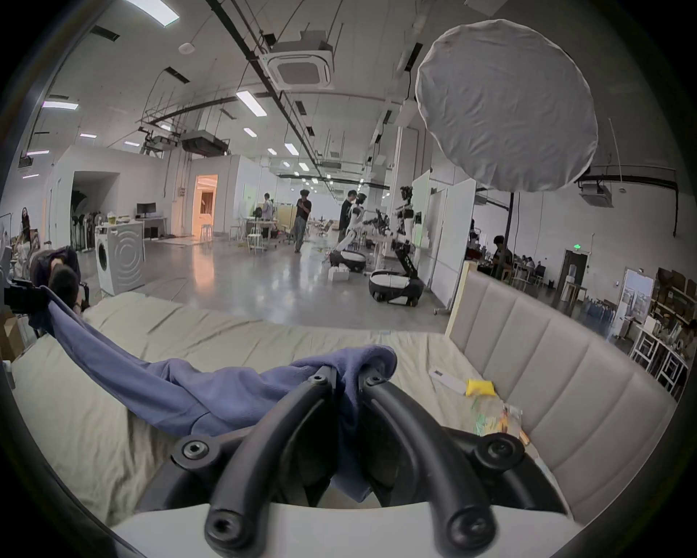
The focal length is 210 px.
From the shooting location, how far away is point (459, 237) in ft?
7.816

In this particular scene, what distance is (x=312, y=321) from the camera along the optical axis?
1981 mm

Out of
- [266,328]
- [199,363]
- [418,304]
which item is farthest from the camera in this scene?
[418,304]

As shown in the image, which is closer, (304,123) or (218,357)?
(218,357)

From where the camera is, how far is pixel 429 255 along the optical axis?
3476mm

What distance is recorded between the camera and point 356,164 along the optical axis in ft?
22.502

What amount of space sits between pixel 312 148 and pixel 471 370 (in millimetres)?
8506

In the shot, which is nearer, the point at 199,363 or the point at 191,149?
the point at 199,363

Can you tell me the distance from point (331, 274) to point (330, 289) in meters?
0.411

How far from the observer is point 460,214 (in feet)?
7.797

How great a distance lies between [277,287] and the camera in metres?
2.783

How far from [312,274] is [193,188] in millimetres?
6092

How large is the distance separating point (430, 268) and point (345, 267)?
147.7cm

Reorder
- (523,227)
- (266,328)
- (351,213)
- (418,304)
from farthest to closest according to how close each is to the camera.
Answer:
(523,227), (351,213), (418,304), (266,328)

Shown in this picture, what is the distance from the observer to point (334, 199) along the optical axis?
21.887 ft

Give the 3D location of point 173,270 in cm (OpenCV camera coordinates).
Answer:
(-301.7, -14.4, 270.2)

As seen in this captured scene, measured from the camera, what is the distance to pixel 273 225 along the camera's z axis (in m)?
6.058

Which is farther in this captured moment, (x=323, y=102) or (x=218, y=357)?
(x=323, y=102)

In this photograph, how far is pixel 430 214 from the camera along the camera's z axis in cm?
362.9

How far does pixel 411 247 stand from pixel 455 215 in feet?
2.693

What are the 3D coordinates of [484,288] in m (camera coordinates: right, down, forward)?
(0.542, 0.039, 0.706)

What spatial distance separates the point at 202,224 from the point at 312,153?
4842mm

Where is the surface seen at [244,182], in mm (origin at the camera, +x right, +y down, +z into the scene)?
(-3612, -3369, 6072)
